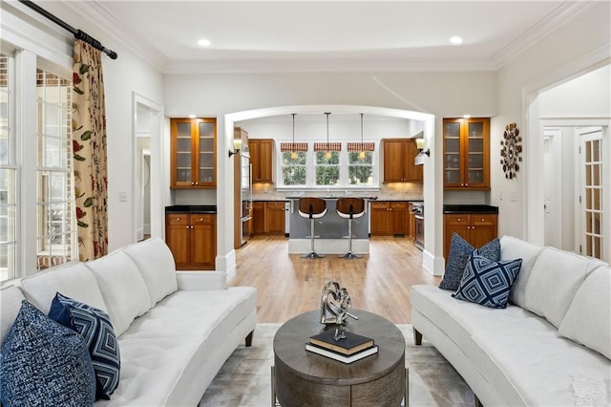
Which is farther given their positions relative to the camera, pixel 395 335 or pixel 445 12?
pixel 445 12

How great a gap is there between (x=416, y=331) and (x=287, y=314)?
135cm

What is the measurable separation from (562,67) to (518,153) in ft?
4.11

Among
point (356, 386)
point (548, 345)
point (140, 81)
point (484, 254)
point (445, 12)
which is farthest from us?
point (140, 81)

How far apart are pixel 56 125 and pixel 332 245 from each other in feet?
15.9

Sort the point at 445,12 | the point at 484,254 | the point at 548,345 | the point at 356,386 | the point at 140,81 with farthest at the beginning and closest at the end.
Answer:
the point at 140,81 > the point at 445,12 > the point at 484,254 > the point at 548,345 > the point at 356,386

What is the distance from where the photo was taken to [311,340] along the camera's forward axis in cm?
195

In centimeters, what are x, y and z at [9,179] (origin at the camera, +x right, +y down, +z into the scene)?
(-231, -19, 296)

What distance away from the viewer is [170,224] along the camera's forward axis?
18.9ft

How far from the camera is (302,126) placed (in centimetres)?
1014

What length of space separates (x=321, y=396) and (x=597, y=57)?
3.82 metres

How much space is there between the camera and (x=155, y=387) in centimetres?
160

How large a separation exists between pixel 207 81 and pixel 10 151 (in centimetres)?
304

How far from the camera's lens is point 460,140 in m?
5.90

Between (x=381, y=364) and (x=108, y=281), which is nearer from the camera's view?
(x=381, y=364)

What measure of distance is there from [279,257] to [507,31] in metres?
4.82

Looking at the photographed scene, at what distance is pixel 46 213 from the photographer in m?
3.38

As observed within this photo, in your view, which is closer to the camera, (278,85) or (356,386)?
(356,386)

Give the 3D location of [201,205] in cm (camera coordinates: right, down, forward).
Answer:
(-164, 4, 602)

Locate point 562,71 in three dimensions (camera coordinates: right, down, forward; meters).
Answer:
(2.66, -1.37, 3.92)

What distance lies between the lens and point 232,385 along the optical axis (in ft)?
8.01

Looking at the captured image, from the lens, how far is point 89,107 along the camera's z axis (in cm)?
351

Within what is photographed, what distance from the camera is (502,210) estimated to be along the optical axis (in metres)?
5.46
